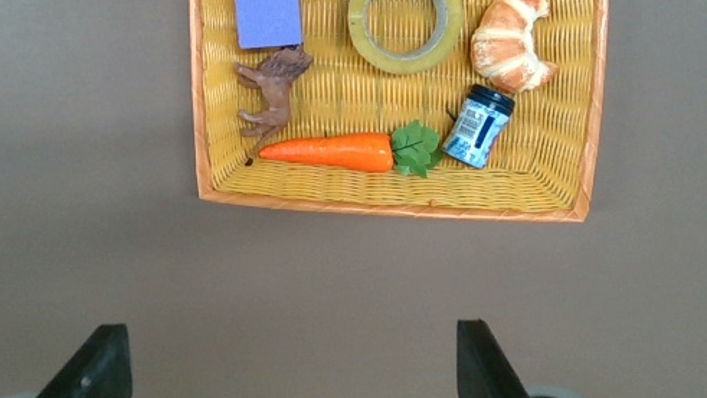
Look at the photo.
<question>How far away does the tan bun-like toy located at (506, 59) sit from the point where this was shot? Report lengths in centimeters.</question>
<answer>Maybe 54.6 cm.</answer>
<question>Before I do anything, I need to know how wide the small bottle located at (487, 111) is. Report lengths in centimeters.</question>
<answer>About 4.2 cm, judging by the image.</answer>
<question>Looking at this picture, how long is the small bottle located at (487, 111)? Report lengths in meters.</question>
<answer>About 0.077 m.</answer>
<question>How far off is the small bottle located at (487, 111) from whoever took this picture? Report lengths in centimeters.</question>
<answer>55.7 cm from the camera.</answer>
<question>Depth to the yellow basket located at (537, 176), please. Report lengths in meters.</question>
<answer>About 0.601 m.</answer>
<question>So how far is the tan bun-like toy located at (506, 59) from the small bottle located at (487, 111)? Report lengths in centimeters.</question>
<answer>Around 5.4 cm.</answer>
